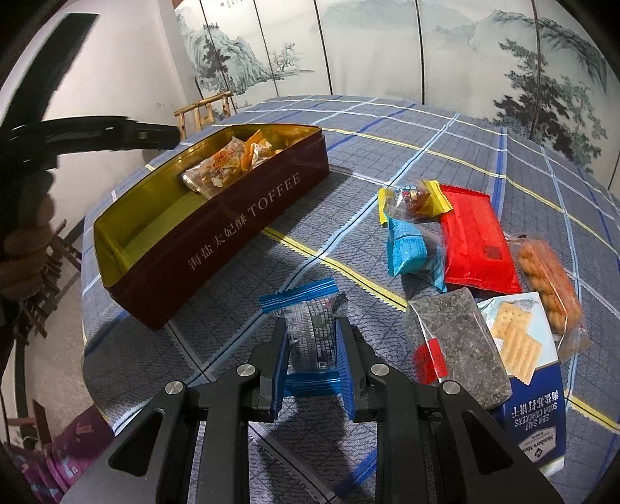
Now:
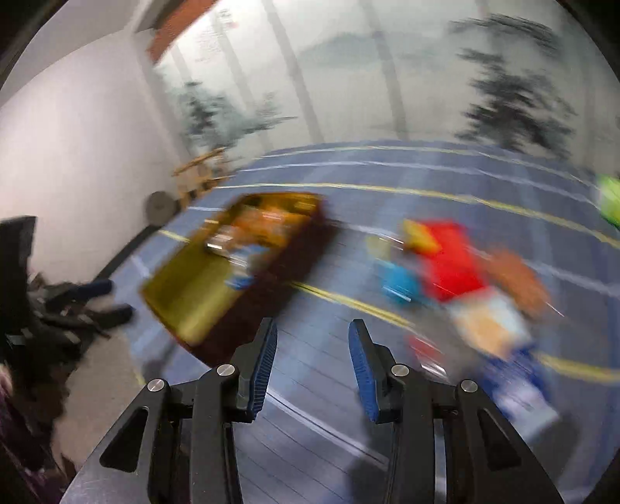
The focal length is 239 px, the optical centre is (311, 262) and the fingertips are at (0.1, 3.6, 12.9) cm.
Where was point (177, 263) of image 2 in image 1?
[144, 192]
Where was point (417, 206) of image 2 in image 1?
[432, 166]
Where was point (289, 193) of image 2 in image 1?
[280, 125]
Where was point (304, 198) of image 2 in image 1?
[297, 131]
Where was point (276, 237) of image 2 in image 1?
[251, 169]
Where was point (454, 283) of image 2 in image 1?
[471, 259]
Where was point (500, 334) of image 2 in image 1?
[526, 347]
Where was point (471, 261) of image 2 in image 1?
[494, 238]
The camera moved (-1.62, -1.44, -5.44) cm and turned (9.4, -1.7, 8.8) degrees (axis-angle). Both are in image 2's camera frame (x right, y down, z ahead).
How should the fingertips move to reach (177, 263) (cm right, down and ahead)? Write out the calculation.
Match in image 1: (144, 192)
Lens distortion: too large to triangulate
Estimated depth ~ 31.0 cm
Right of the camera ~ -19.5 cm
Down from the camera ~ 0.0 cm
Offset = (right, down, depth) - fingertips = (-19.5, 0.0, 31.0) - (0.1, 3.6, 12.9) = (-19.6, -3.6, 18.1) cm
Between the fingers? no
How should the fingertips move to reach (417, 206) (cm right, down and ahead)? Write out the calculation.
Match in image 1: (432, 166)
Lens distortion: too large to triangulate
Estimated depth ~ 29.7 cm
Right of the camera ~ 14.5 cm
Down from the camera ~ -7.6 cm
Offset = (right, down, depth) - fingertips = (14.5, -7.6, 29.7) - (0.1, 3.6, 12.9) = (14.4, -11.2, 16.8) cm
Between the fingers? no
